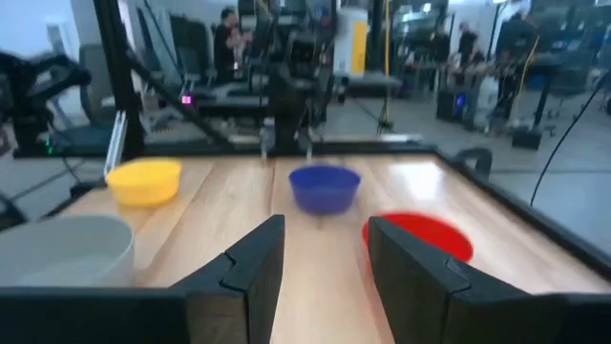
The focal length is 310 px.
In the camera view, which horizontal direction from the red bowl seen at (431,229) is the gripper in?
Left.
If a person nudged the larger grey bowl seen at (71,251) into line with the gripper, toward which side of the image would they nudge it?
Right.
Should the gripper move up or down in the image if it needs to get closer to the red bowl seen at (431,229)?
Down.
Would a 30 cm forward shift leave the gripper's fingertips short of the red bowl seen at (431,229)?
No.
